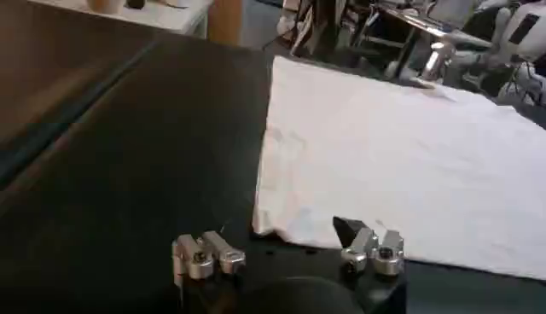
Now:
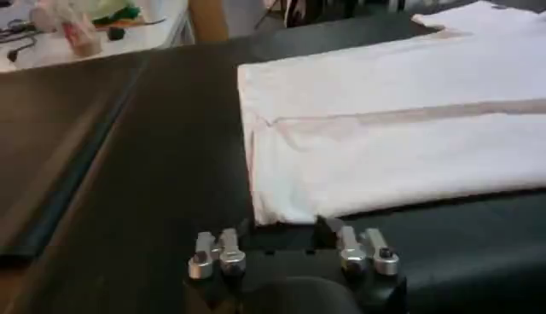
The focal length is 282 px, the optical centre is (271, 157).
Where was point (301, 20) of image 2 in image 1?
[309, 55]
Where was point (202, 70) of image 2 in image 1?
[212, 65]
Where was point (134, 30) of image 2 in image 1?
[153, 5]
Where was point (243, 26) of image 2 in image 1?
[254, 41]
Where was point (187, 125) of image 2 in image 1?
[185, 110]
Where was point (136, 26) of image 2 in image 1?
[156, 2]
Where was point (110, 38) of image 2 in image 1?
[128, 4]
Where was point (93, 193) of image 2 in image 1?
[72, 143]
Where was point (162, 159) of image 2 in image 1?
[153, 133]
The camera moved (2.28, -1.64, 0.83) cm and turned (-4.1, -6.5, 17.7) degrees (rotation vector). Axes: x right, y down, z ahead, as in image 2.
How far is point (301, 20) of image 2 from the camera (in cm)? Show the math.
Match in image 1: (309, 55)
Lens distortion: small
Without the rotation = (309, 55) rotated by (4.1, 6.5, -17.7) degrees = (305, 18)
Shift in x = 305 − 301 = 4 px, too small to triangulate
Depth by eye ≈ 161.2 cm
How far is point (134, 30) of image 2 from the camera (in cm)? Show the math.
Match in image 1: (153, 5)
Lens distortion: small
Without the rotation = (153, 5) rotated by (4.1, 6.5, -17.7) degrees = (143, 25)
Shift in x = 143 − 134 = 9 px, too small to triangulate
Depth by eye ≈ 80.1 cm
